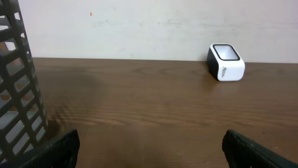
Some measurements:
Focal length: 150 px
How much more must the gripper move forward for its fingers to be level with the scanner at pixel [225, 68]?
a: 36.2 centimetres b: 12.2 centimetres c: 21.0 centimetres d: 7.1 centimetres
a
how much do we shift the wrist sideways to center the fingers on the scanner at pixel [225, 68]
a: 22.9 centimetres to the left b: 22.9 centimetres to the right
b
